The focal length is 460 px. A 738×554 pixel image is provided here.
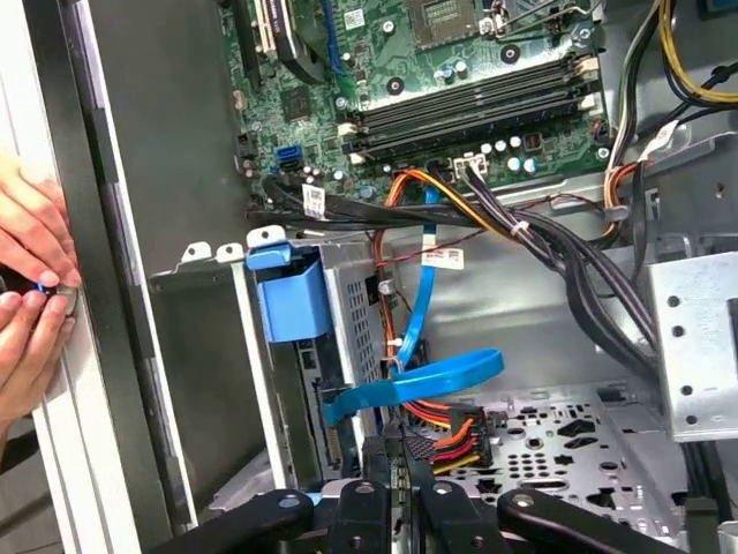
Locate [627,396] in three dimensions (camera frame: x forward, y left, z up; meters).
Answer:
(0.298, -0.172, -0.075)

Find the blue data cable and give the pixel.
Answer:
(427, 381)

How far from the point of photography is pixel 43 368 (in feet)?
1.344

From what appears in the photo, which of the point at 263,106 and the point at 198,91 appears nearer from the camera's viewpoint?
the point at 198,91

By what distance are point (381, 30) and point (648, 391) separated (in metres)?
0.296

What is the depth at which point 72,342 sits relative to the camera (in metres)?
0.427

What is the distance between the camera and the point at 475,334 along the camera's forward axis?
32.8 centimetres

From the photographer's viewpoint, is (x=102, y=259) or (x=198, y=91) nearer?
(x=102, y=259)

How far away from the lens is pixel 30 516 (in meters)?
1.615

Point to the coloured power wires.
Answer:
[460, 435]

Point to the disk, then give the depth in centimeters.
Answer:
(309, 392), 19.6 centimeters

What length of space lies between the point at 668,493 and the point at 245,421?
22.0 centimetres

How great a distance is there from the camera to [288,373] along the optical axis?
0.650 ft

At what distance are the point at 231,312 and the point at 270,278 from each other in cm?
11.4

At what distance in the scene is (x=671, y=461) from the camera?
209mm

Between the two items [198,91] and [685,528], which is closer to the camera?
[685,528]

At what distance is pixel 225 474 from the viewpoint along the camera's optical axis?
9.65 inches

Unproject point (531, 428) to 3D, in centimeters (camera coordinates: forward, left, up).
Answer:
(28.0, -10.1, -9.0)

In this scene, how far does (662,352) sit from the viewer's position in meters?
0.151

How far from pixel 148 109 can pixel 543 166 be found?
0.761ft
